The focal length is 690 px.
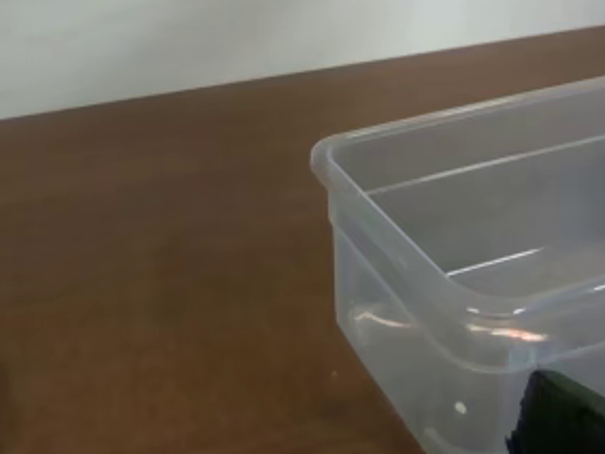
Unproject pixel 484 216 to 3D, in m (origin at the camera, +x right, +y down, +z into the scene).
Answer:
(0.093, -0.007, 0.385)

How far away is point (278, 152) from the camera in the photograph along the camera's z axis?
1.719 feet

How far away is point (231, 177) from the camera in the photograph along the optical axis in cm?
49.1

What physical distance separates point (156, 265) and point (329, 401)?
0.452ft

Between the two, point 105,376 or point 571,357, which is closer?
point 571,357

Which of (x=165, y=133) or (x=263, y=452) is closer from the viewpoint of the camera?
(x=263, y=452)

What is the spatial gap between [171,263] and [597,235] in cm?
24.5

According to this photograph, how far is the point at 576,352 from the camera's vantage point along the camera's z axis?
0.263 meters

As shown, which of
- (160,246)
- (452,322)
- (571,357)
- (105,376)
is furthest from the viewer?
(160,246)

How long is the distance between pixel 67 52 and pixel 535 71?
1.363 ft

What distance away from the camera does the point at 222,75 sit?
62.8cm

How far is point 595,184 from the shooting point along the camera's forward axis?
0.406 meters

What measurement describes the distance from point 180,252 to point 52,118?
0.797ft

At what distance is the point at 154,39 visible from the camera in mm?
588

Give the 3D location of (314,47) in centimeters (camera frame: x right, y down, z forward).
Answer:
(0.9, -16.7, 64.6)

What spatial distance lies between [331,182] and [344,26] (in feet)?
1.256

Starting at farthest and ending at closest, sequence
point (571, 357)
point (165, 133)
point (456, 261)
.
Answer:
point (165, 133), point (456, 261), point (571, 357)

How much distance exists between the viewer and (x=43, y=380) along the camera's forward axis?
330 mm

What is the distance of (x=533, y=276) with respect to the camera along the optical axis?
0.404 metres

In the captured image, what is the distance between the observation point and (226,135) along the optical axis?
1.799 ft

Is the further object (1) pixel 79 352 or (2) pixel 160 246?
(2) pixel 160 246

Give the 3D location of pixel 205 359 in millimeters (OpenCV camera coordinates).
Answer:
(-49, 65, 346)

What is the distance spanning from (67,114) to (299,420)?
15.04 inches
